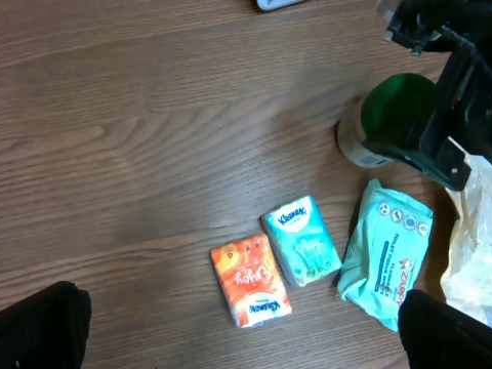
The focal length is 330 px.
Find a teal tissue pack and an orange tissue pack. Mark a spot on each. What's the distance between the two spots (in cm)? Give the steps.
Teal tissue pack: at (294, 224), depth ≈ 30.3 cm
Orange tissue pack: at (244, 260), depth ≈ 29.3 cm
Offset in the image plane ≈ 5.5 cm
Depth offset = 30.3 - 29.3 = 1.0 cm
Total distance = sqrt(offset in the image plane^2 + depth offset^2) = sqrt(5.5^2 + 1.0^2) = 5.6 cm
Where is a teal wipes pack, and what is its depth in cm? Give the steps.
Location: (387, 245)
Opposite edges: (363, 308), (404, 195)
Apparent size = sqrt((404 - 363)^2 + (308 - 195)^2) = 120 px
Physical size ≈ 11.7 cm
Distance = focal length * physical size / apparent size = 330 * 11.7 / 120 = 32.2 cm
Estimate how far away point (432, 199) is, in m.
0.351
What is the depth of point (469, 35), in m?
0.178
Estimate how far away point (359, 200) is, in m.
0.343
